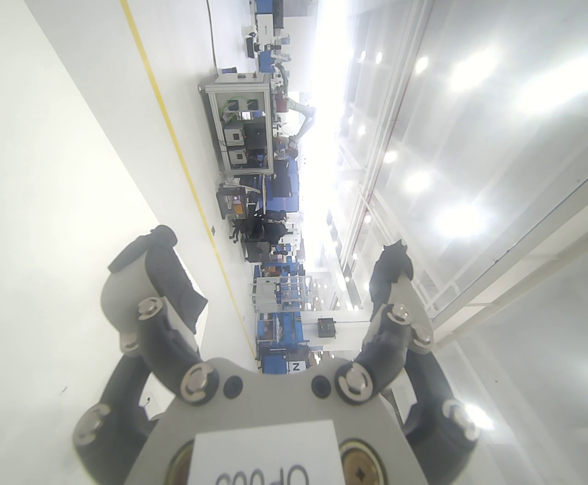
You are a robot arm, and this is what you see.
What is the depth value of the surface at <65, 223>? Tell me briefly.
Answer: The range from the camera to the surface at <65, 223> is 32 cm.
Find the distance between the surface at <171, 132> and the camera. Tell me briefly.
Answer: The surface at <171, 132> sits 187 cm from the camera.
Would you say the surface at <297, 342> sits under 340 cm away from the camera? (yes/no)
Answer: No
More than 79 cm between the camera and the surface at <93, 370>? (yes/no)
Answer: No
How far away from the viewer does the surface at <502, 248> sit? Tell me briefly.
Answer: In this image, the depth of the surface at <502, 248> is roughly 306 cm.
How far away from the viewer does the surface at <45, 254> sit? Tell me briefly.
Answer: Measured from the camera, the surface at <45, 254> is 30 cm away.
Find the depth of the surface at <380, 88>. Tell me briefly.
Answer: The distance from the camera to the surface at <380, 88> is 500 cm.
